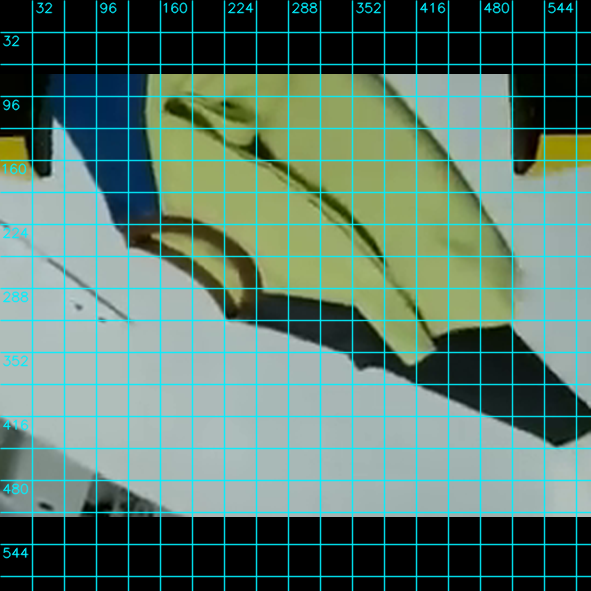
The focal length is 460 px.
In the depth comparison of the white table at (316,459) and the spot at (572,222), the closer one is the spot at (572,222).
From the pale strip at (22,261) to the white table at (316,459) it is 20 inches.
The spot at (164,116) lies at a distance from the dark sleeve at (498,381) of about 16 inches.
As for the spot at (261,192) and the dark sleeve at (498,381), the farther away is the dark sleeve at (498,381).
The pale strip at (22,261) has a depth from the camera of 18 inches.
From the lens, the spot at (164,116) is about 11 inches away.
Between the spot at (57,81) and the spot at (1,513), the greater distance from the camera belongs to the spot at (1,513).
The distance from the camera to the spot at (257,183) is 13 inches.
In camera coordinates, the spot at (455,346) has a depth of 17 inches.
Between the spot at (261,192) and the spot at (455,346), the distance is 10 inches.
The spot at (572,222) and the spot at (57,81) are 16 inches apart.
